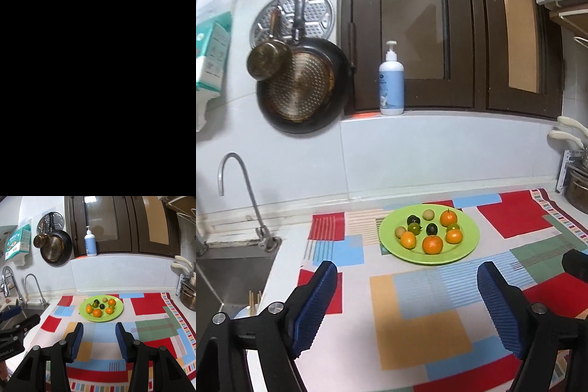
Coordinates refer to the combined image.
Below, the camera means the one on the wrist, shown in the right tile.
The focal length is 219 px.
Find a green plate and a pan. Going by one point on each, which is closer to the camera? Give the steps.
Green plate: pixel (465, 251), depth: about 41.3 cm
Pan: pixel (303, 92), depth: about 37.3 cm
Depths: 37.3 < 41.3
Closer to the camera: pan
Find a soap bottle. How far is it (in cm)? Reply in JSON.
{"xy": [391, 86], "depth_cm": 44.9}
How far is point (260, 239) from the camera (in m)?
0.424
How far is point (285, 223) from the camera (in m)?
0.529
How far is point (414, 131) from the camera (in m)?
0.509
